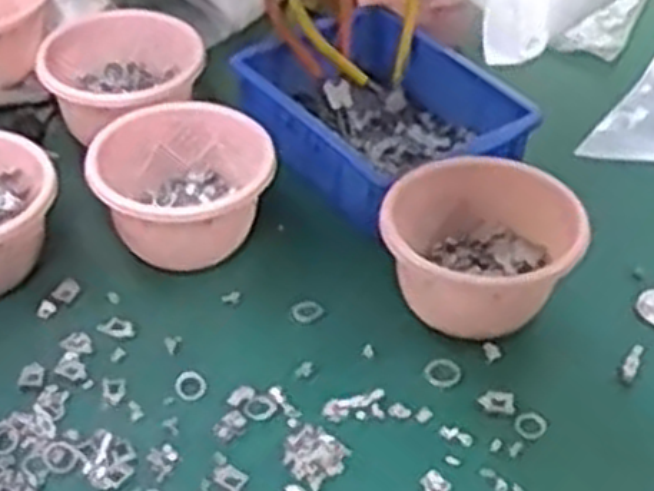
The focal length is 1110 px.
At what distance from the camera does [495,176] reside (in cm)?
88.6

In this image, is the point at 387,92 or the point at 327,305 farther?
the point at 387,92

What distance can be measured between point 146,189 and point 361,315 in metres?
0.214

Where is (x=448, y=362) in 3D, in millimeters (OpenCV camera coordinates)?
(91, 89, 843)

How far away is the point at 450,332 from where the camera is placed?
2.769 ft

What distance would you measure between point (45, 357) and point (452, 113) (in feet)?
1.464

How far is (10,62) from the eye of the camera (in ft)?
3.456

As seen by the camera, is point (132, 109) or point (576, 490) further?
point (132, 109)

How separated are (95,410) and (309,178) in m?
0.311

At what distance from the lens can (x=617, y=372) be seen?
2.757 ft

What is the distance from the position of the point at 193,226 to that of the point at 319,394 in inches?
6.30

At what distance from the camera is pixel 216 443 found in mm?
772

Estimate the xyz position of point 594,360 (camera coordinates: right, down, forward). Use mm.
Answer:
(200, 87, 849)

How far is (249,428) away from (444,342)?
0.561ft

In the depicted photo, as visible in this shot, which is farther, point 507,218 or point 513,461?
point 507,218

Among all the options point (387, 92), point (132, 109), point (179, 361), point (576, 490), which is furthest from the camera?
point (387, 92)

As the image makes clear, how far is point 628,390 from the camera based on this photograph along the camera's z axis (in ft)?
2.720

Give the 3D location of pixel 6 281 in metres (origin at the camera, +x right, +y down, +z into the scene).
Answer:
(-0.255, 0.028, 0.869)

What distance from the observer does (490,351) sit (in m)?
0.853

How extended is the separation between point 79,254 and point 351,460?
302 mm

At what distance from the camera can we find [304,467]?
760 mm

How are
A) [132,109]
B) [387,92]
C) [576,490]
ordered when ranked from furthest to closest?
[387,92] > [132,109] > [576,490]

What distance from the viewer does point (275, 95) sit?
1.027 meters
